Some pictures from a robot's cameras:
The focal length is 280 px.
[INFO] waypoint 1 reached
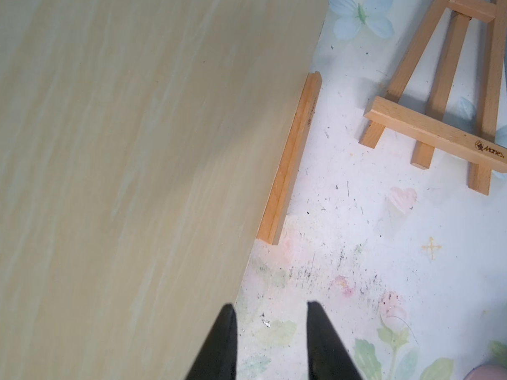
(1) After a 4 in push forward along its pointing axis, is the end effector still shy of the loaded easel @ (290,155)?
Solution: yes
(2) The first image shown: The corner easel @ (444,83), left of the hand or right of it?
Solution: Confirmed: right.
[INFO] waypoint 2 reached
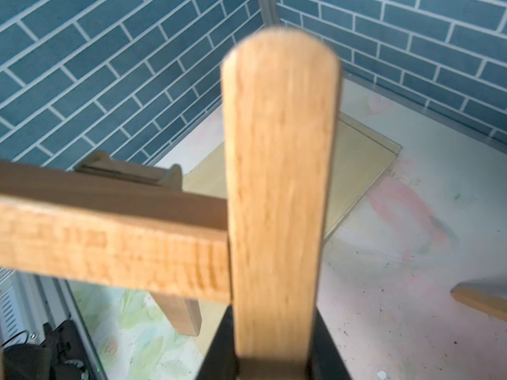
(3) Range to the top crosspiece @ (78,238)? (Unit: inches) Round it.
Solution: Close to 3 in.
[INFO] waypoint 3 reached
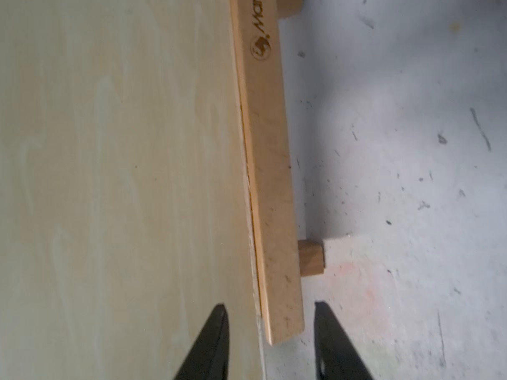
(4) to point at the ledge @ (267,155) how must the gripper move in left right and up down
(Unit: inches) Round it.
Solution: 0 in to the right and 1 in up.
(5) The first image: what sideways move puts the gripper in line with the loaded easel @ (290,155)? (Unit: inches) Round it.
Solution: Around 1 in to the right.
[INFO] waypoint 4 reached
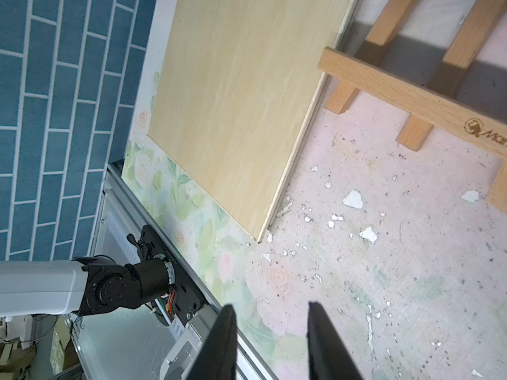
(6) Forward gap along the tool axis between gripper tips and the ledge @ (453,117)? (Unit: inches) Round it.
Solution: It's 5 in.
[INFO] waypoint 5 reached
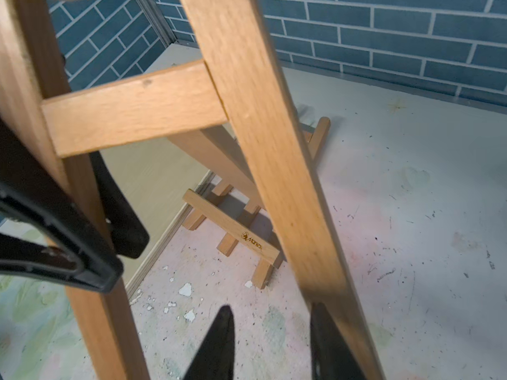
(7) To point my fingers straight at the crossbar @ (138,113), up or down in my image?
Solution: Should be up.
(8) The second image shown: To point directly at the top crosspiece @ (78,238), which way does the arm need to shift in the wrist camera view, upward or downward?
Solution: Up in the wrist-cam view.
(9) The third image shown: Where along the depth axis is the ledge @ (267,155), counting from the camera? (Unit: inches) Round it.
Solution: Close to 5 in.
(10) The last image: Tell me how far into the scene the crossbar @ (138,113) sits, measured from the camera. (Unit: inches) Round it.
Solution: Approximately 3 in.
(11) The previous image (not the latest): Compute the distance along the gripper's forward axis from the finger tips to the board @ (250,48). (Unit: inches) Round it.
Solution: That'd be 13 in.
